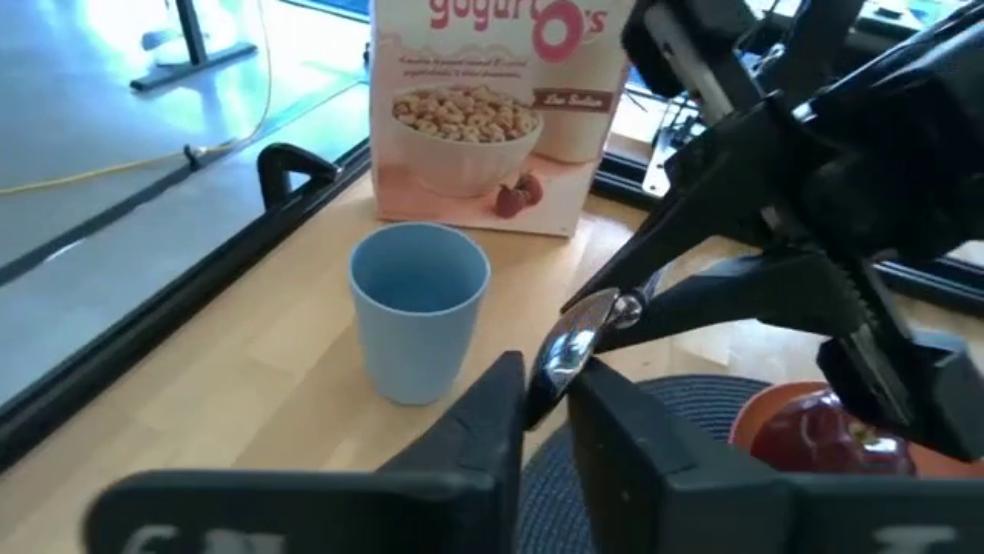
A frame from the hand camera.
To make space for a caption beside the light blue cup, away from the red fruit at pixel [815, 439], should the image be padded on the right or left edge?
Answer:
Left.
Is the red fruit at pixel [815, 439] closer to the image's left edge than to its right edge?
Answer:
No.
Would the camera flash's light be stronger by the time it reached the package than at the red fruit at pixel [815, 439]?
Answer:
No.
